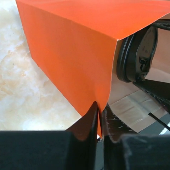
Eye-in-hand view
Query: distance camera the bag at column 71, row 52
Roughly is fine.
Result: 145 mm.
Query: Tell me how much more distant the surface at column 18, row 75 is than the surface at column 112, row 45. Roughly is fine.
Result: 233 mm.
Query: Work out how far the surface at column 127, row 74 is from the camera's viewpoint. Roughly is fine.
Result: 187 mm.
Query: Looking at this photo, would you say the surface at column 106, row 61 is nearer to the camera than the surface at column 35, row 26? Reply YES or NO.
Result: YES.
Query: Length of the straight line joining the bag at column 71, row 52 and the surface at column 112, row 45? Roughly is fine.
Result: 61 mm.
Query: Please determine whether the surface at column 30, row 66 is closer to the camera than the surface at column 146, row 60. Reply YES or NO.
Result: NO.
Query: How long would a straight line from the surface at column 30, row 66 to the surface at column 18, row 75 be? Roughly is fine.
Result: 30 mm.
